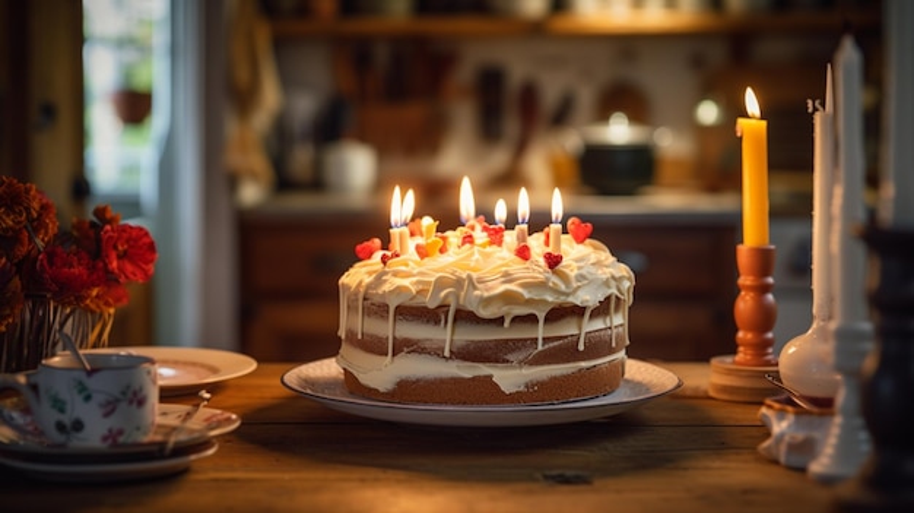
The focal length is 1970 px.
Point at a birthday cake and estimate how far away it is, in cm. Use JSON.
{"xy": [484, 314], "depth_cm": 133.1}
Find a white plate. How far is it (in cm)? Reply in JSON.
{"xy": [548, 414], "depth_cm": 130.4}
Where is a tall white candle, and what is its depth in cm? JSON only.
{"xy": [850, 184], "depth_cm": 117.1}
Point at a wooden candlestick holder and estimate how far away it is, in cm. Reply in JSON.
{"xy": [749, 332], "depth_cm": 152.0}
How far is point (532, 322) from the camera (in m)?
1.35
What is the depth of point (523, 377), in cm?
134.9
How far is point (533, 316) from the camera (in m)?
1.35
